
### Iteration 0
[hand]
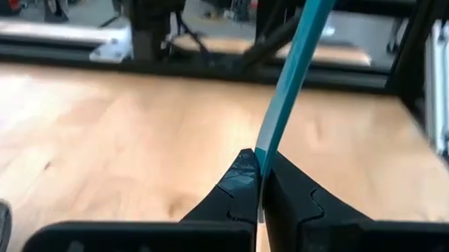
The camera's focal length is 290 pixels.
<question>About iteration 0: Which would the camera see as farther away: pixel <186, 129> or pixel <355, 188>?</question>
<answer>Pixel <186, 129></answer>

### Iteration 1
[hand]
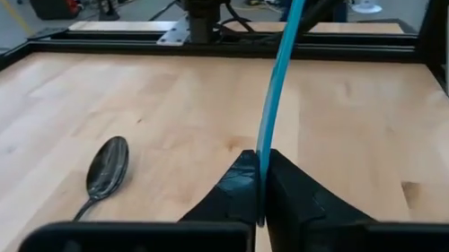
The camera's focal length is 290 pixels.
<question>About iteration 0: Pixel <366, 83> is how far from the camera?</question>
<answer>Around 40.3 centimetres</answer>

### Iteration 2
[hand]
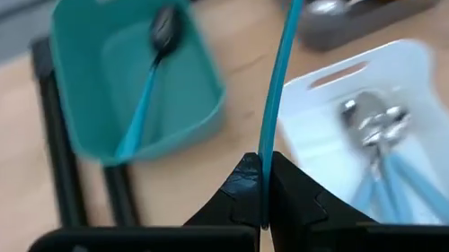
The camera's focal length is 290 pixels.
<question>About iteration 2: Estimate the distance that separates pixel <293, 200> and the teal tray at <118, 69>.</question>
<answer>Around 33.9 centimetres</answer>
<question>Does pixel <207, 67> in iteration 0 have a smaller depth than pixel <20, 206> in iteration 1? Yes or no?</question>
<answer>No</answer>

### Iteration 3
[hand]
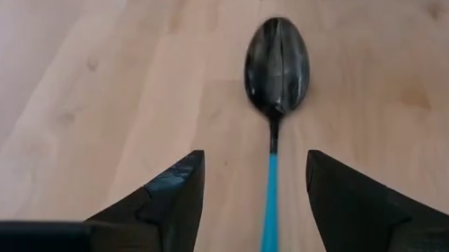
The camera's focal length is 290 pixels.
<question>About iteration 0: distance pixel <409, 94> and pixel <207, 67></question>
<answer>Around 27.7 centimetres</answer>
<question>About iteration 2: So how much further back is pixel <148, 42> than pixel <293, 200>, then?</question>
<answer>Around 29.9 centimetres</answer>

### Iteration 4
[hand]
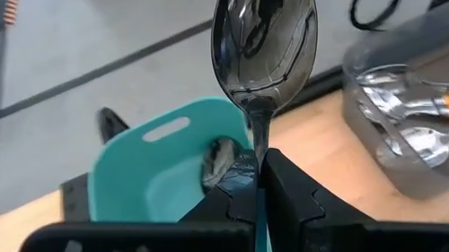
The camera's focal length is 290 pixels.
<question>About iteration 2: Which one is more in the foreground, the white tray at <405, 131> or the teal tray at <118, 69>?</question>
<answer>The white tray</answer>
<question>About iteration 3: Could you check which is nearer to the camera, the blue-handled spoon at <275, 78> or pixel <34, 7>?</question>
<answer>The blue-handled spoon at <275, 78></answer>
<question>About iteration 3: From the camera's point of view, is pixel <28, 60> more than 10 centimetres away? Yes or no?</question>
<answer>Yes</answer>
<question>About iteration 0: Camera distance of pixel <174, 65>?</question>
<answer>Around 42.3 centimetres</answer>
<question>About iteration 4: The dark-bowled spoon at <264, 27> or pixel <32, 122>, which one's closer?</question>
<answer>The dark-bowled spoon at <264, 27></answer>
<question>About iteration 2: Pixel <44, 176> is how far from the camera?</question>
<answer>Around 31.3 centimetres</answer>
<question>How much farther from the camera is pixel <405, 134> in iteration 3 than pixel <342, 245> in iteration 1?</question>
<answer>11.4 centimetres</answer>
